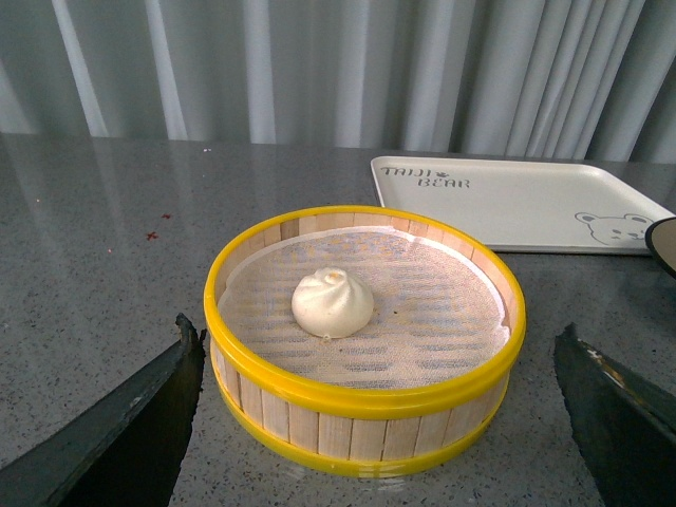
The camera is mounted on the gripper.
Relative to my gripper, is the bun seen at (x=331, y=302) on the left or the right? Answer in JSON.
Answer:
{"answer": "left"}
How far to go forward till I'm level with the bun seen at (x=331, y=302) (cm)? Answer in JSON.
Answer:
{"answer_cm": 15.6}
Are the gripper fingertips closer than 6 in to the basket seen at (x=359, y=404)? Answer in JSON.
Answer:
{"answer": true}
